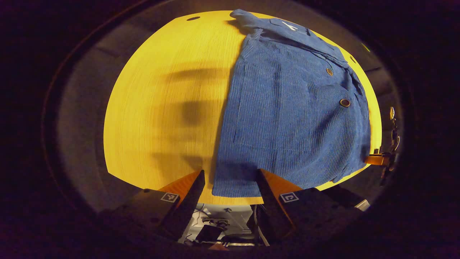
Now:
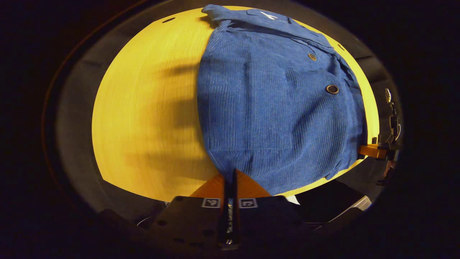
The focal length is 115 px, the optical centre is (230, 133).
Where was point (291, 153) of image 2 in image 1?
[310, 155]
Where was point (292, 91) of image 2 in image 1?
[312, 102]
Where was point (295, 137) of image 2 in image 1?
[314, 142]
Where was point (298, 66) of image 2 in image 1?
[318, 80]
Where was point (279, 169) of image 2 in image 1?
[298, 166]
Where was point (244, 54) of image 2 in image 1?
[274, 64]
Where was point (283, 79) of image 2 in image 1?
[306, 91]
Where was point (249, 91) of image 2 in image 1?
[279, 97]
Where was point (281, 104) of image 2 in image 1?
[302, 111]
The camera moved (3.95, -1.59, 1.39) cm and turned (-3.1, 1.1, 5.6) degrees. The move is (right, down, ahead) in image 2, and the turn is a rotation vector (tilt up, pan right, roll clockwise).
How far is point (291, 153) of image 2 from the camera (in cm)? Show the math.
Same point in image 1: (310, 155)
Lens distortion: too large to triangulate
Depth by eye ~ 13.9 cm
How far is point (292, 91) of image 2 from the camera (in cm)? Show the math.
Same point in image 1: (312, 102)
Lens distortion: too large to triangulate
Depth by eye ~ 14.4 cm
